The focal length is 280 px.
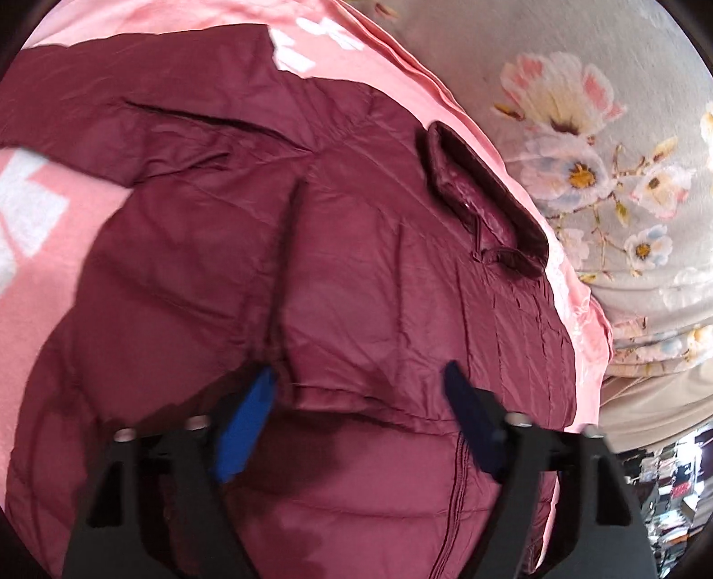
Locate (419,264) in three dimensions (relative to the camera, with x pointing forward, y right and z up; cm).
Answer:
(19.7, 4.6, 1.8)

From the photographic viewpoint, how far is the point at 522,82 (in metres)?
0.27

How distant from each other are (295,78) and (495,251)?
274 mm

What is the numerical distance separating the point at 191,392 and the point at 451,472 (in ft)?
0.53

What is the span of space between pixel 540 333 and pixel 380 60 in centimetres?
45.3

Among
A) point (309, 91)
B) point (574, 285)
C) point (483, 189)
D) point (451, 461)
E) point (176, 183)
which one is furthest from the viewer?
point (574, 285)

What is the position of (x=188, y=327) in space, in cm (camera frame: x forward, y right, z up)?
(9.9, -6.9, -1.5)

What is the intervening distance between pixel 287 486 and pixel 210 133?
0.621 ft

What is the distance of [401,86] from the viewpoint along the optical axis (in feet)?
1.03

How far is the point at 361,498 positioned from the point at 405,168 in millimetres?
249

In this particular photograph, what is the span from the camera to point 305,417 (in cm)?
11.4

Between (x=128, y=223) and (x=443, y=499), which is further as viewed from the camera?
(x=443, y=499)

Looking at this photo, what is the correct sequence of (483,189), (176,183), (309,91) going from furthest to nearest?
1. (483,189)
2. (309,91)
3. (176,183)

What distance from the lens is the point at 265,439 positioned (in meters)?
0.10

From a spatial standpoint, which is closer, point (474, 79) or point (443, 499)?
point (443, 499)

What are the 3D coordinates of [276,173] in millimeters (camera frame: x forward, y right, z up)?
(150, -48, 69)

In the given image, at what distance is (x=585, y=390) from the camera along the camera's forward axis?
44.2 centimetres

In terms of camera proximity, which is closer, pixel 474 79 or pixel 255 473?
pixel 255 473

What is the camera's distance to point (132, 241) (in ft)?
0.31

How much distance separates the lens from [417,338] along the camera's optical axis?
16.7 cm

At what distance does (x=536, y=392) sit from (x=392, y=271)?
0.23 m

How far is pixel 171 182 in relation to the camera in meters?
0.11

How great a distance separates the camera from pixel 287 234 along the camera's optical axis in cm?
14.3
